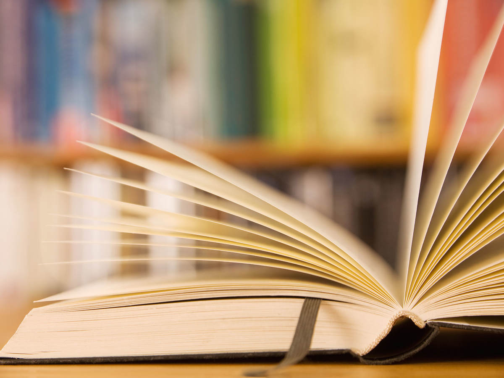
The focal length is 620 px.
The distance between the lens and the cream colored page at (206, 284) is 215 mm.
